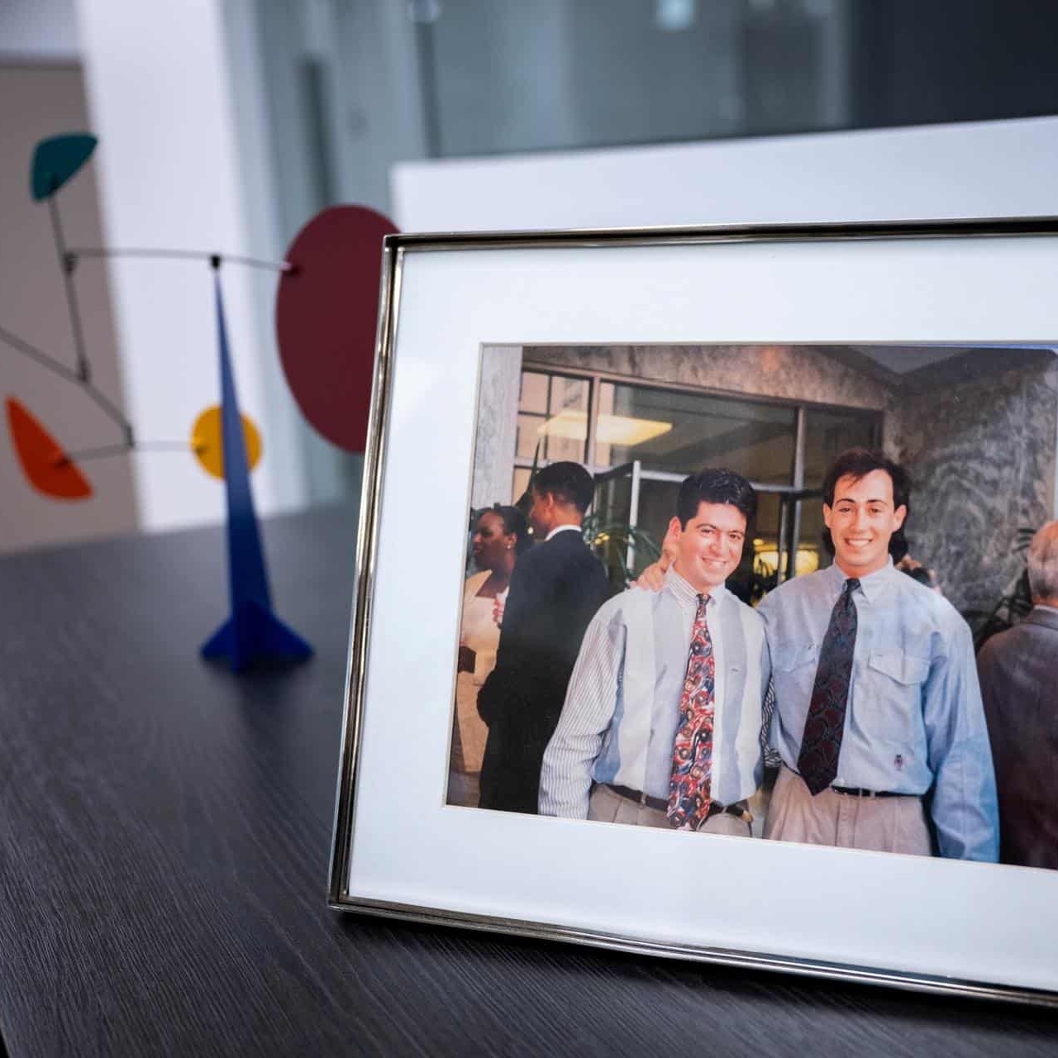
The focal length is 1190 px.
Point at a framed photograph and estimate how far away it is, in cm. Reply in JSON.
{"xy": [793, 597], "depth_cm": 37.2}
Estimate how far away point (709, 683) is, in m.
0.376
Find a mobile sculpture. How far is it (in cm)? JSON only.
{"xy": [222, 429], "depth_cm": 59.5}
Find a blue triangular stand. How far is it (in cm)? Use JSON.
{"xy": [243, 546], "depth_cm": 61.6}
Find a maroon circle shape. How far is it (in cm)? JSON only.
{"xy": [332, 321], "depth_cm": 57.6}
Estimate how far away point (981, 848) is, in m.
0.348
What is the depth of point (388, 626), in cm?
40.0
